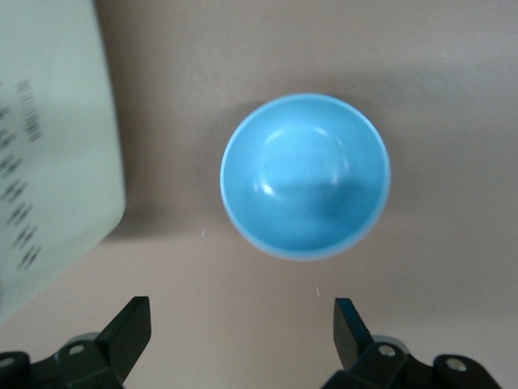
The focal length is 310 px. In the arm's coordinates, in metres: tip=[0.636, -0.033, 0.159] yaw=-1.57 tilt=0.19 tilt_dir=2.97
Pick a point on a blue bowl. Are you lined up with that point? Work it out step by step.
Blue bowl: pixel (304, 177)
Spot straight below the gripper: (253, 236)
Gap right in the image ≈ 0.047 m
Gap up in the image ≈ 0.042 m
Image right, in the arm's axes = (cos(yaw), sin(yaw)) = (cos(-1.57), sin(-1.57)) = (0.001, -1.000)
Image up, in the arm's axes = (-sin(yaw), cos(yaw)) = (1.000, 0.001)
Move = gap right × image right + gap up × image up = 0.047 × (0.001, -1.000) + 0.042 × (1.000, 0.001) = (0.042, -0.047) m
Target = tip + move = (0.636, -0.033) + (0.042, -0.047) = (0.678, -0.080) m
Length of the move = √(0.042² + (-0.047)²) = 0.063 m
Lined up (within 0.02 m)? 0.063 ≥ 0.02, so no
